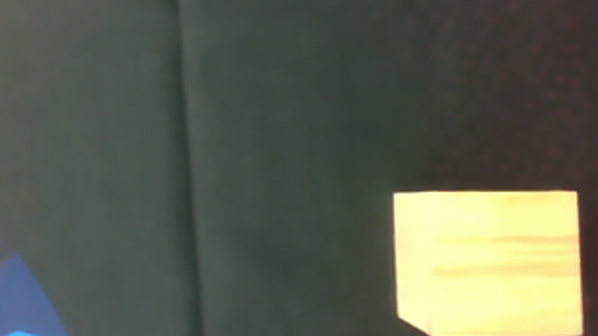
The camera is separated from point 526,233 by 0.34 m.
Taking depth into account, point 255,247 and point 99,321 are 0.08 m apart.
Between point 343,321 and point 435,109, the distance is 0.11 m.
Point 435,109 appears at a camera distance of 0.40 m.
